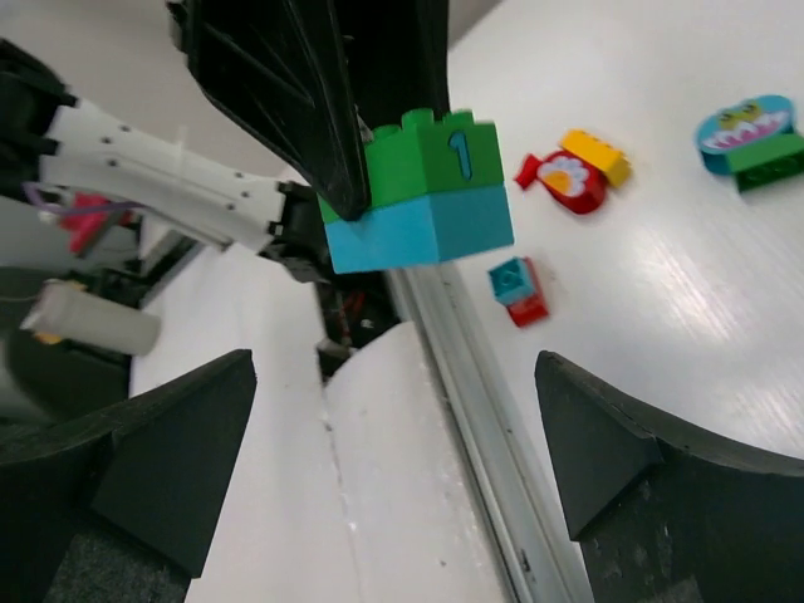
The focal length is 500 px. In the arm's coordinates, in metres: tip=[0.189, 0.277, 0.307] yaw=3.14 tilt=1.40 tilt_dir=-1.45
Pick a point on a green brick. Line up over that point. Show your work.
Green brick: at (771, 160)
Spot straight below the gripper: (644, 475)
Gap right in the picture ≈ 0.137 m
Gap up in the picture ≈ 0.196 m
Picture right, in the arm's axes = (cos(yaw), sin(yaw)) = (cos(3.14), sin(3.14)) = (-1.000, 0.002)
Picture up, in the arm's axes = (-sin(yaw), cos(yaw)) = (-0.002, -1.000)
Move = gap right · picture right + gap up · picture up = 0.137 · (-1.000, 0.002) + 0.196 · (-0.002, -1.000) = (-0.137, -0.196) m
Target = tip + move = (0.189, 0.277) + (-0.137, -0.196) = (0.052, 0.081) m
Distance to move = √((-0.137)² + (-0.196)²) = 0.239 m
Lined up already (within 0.02 m)? 0.239 ≥ 0.02, so no
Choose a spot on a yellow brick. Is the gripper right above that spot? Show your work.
Yellow brick: at (598, 153)
Spot straight below the gripper: (644, 475)
Gap right in the picture ≈ 0.027 m, after correcting for the viewing angle (in raw pixels, the point is left of the landing spot)
Gap up in the picture ≈ 0.264 m
Picture right, in the arm's axes = (cos(yaw), sin(yaw)) = (cos(3.14), sin(3.14)) = (-1.000, 0.002)
Picture up, in the arm's axes = (-sin(yaw), cos(yaw)) = (-0.002, -1.000)
Move = gap right · picture right + gap up · picture up = 0.027 · (-1.000, 0.002) + 0.264 · (-0.002, -1.000) = (-0.028, -0.264) m
Target = tip + move = (0.189, 0.277) + (-0.028, -0.264) = (0.161, 0.013) m
Distance to move = √((-0.028)² + (-0.264)²) = 0.265 m
Lined up (within 0.02 m)? 0.265 ≥ 0.02, so no
